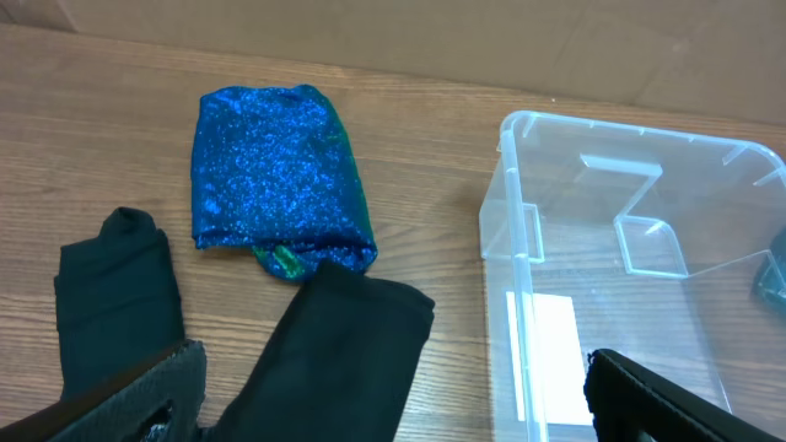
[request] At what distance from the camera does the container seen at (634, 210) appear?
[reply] approx. 47.1 centimeters
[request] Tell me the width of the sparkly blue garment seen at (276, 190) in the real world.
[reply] approx. 16.4 centimeters
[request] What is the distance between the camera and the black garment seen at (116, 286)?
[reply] approx. 34.7 centimeters
